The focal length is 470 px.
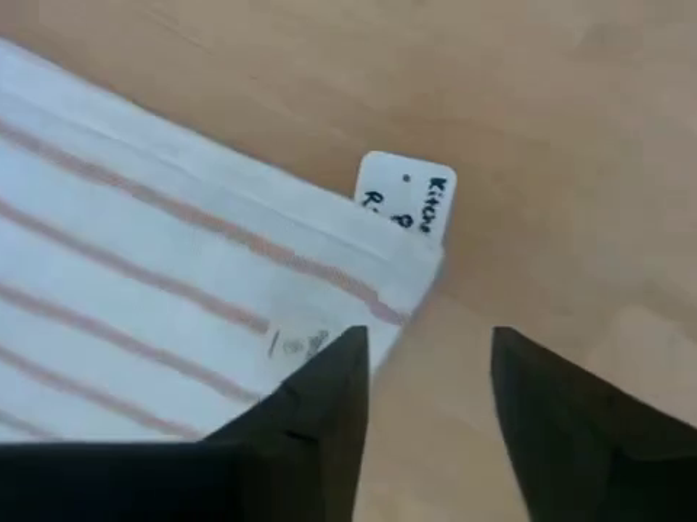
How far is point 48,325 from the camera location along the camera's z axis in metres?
0.207

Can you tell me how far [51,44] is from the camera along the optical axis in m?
0.173

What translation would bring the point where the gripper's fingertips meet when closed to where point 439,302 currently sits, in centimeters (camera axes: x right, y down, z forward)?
(1.6, -0.3, 7.4)

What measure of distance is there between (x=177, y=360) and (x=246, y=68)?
121 mm

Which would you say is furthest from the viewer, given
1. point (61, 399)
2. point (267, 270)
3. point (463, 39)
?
point (61, 399)

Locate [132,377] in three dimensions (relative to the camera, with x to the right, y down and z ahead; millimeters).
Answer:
(-93, 51, 210)

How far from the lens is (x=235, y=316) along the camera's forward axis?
194 millimetres

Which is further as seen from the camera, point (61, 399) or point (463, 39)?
point (61, 399)

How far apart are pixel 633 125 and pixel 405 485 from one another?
0.175 metres

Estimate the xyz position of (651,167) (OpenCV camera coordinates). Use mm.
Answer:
(107, -33, 157)

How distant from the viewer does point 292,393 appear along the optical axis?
72mm

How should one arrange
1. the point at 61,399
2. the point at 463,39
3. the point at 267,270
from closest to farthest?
the point at 463,39 → the point at 267,270 → the point at 61,399

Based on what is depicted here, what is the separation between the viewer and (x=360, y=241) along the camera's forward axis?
17.8 centimetres

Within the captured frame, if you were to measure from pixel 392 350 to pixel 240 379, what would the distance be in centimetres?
6.7

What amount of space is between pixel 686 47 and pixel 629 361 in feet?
0.382

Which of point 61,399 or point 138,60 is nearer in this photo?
point 138,60

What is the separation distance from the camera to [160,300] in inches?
7.74

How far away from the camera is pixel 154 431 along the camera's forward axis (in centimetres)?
21.7

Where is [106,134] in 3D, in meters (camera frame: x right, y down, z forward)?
(-0.088, -0.047, 0.179)

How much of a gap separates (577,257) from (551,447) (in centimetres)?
11.6

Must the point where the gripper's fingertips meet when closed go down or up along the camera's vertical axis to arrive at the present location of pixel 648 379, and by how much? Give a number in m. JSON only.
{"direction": "down", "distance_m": 0.029}

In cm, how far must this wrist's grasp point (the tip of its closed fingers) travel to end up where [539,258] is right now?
8.5

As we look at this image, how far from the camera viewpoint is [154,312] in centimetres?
19.8

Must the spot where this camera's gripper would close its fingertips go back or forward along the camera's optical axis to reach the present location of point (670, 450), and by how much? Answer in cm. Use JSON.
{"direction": "back", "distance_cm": 5.5}

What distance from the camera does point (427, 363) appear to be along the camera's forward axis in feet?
0.623

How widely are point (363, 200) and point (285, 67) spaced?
0.054m
